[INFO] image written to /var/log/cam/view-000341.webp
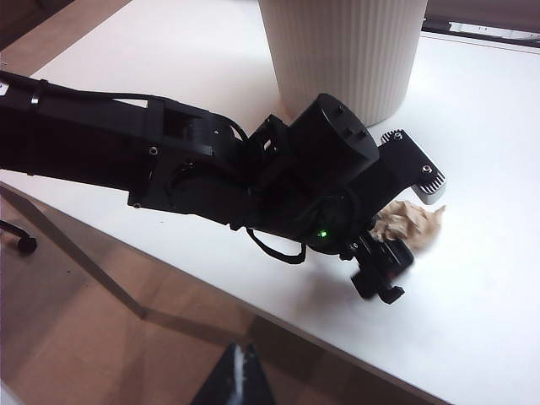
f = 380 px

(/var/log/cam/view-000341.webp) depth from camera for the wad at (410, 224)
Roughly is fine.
416 mm
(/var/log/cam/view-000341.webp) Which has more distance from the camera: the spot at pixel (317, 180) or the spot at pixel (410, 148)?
the spot at pixel (410, 148)
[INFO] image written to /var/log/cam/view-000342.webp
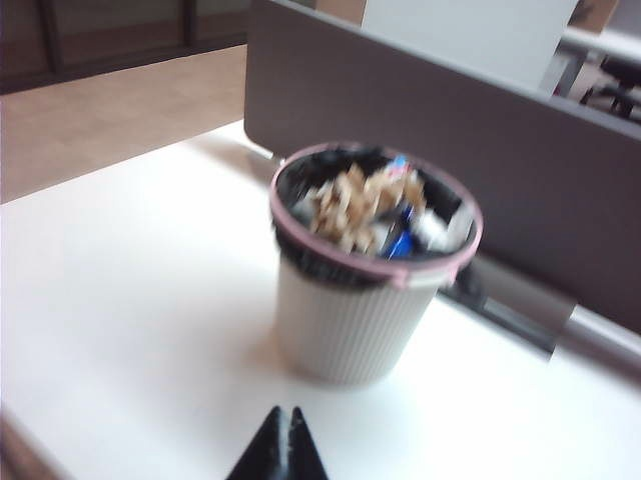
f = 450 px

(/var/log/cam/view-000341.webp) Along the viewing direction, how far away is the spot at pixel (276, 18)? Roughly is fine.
438 mm
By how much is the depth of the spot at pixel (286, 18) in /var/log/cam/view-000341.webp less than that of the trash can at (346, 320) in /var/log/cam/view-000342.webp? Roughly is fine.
83 mm
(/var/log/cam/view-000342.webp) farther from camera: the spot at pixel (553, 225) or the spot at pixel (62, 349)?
the spot at pixel (553, 225)
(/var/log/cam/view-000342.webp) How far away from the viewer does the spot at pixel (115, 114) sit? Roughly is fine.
2672 mm
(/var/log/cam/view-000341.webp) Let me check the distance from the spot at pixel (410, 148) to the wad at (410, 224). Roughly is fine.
120 mm
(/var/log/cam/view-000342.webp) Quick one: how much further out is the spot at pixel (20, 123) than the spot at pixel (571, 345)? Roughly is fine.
1667 mm
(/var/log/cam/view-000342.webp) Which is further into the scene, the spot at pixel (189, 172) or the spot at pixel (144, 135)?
the spot at pixel (144, 135)
